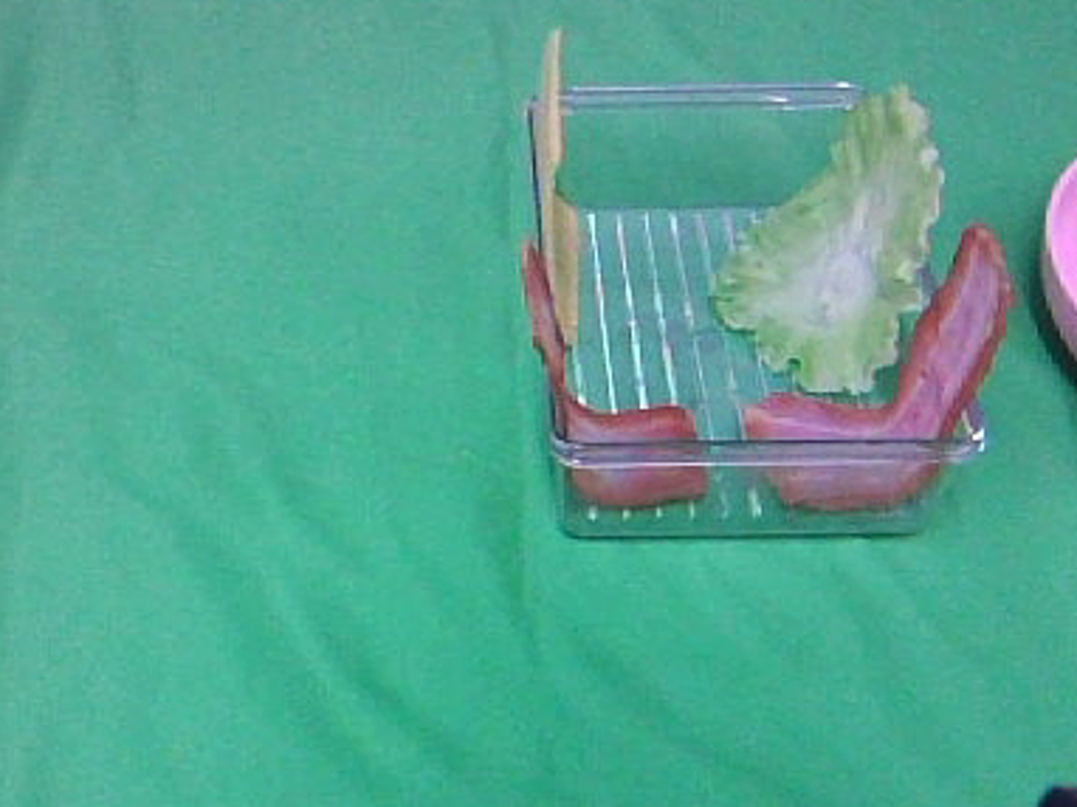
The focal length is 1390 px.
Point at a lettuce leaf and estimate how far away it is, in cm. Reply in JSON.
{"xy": [824, 272], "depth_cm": 52.4}
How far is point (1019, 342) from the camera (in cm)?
52.2
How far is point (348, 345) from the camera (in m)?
0.519
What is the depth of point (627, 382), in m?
0.507
